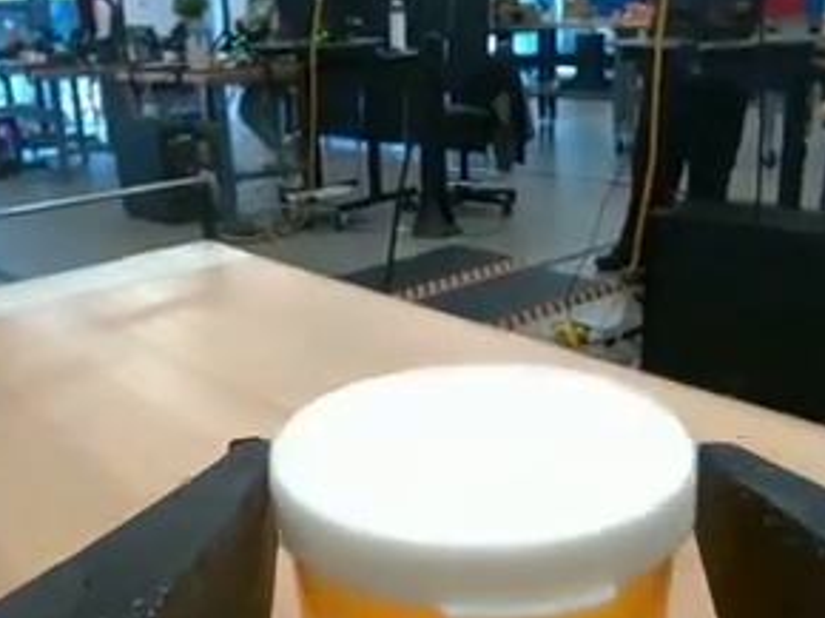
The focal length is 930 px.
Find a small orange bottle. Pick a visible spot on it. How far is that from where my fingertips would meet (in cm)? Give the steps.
Where the fingertips would meet: at (502, 474), depth ≈ 10.9 cm
Small orange bottle: at (485, 485), depth ≈ 9.1 cm
Forward = object depth - fingertip depth = 9.1 - 10.9 = -1.8 cm
Right of the fingertips ≈ -0.3 cm
Down from the fingertips ≈ -0.2 cm
Straight-line distance = √(forward² + right² + down²) = √((-1.8)² + (-0.3)² + (-0.2)²) = 1.8 cm
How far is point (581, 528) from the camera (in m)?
0.084
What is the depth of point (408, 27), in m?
4.381
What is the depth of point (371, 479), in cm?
9.3
